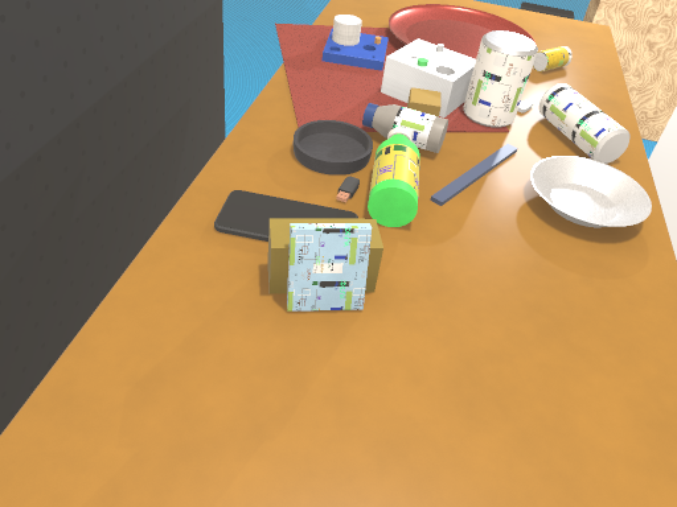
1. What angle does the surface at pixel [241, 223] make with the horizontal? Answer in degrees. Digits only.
2
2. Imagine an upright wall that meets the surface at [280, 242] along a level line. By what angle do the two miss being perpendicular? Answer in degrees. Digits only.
3
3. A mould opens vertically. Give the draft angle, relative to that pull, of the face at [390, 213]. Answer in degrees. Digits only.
0
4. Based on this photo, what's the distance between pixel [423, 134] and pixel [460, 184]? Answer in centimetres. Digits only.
8.2
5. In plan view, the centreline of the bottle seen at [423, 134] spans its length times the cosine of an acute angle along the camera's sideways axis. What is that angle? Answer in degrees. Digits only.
22
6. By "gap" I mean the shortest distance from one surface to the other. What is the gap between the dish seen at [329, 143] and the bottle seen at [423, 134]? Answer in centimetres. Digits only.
1.3
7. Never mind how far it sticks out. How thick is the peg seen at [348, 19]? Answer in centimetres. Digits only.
4.4
